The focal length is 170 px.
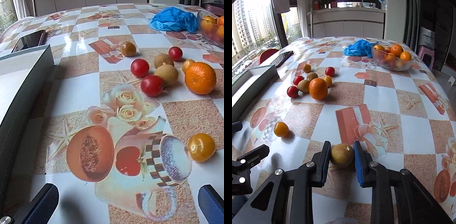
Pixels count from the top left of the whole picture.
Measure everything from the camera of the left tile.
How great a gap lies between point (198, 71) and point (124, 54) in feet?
0.38

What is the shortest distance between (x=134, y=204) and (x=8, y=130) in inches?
4.84

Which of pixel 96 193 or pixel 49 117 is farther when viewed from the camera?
pixel 49 117

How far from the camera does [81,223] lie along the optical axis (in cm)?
9.8

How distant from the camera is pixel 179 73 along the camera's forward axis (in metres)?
0.21

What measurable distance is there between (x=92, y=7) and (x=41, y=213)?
652 mm

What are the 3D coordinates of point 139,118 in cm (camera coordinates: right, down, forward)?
(2.6, 0.6, 16.0)

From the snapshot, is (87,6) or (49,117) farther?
(87,6)

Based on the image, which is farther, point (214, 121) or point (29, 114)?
point (29, 114)

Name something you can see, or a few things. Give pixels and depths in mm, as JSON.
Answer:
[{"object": "grey tray", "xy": [22, 114], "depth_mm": 154}, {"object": "phone", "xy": [29, 39], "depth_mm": 346}, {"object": "small yellow-orange fruit", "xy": [201, 147], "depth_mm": 113}]

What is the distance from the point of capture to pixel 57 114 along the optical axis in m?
0.17

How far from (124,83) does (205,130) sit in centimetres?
10.6

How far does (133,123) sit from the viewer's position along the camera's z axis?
0.16m

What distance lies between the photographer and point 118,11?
474 millimetres

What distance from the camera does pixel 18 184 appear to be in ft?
0.39

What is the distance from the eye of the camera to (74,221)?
9.9 cm

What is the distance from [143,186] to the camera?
4.50 inches

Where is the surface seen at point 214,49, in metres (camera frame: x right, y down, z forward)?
(0.195, -0.131, 0.268)
